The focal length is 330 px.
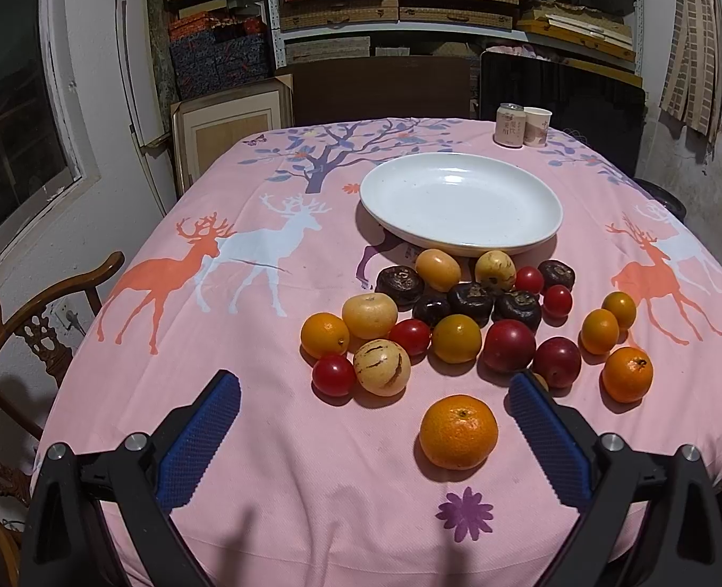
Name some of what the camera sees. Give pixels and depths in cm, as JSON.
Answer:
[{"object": "worktop", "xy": [272, 491], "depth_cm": 17.1}, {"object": "empty white plate", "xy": [461, 204], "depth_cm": 40.4}, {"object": "mandarin", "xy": [458, 431], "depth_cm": 16.4}]

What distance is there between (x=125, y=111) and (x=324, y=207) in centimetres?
138.2

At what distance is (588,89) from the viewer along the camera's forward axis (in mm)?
1067

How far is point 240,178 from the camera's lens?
1.717 feet

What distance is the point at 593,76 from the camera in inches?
40.03

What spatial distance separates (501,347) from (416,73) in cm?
145.3

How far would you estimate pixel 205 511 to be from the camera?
0.157 meters

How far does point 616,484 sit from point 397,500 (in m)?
0.146

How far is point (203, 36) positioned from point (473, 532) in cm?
196.0

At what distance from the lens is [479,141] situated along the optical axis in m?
0.616

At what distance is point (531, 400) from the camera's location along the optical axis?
89 mm

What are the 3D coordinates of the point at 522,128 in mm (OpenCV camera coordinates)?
(342, -350, 570)

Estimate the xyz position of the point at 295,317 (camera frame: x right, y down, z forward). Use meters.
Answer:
(-0.058, 0.022, 0.285)

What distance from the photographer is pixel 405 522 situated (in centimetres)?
15.1

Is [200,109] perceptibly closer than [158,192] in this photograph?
Yes

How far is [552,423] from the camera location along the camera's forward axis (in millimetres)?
74

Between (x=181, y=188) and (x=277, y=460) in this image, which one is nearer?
(x=277, y=460)

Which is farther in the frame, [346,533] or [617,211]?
[617,211]
